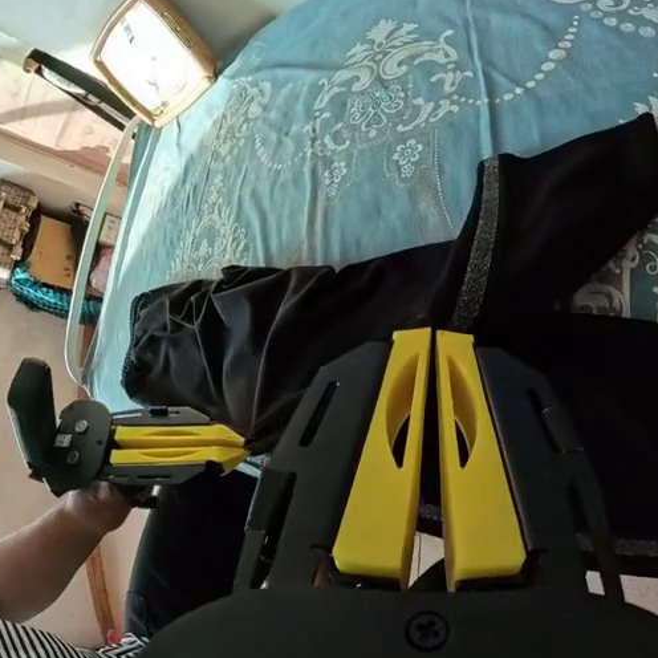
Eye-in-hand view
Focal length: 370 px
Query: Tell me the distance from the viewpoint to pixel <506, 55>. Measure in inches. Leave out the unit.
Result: 14.3
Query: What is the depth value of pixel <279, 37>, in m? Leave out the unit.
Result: 0.768
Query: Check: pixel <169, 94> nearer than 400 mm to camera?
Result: no
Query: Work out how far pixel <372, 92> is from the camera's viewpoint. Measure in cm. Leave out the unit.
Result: 50.6
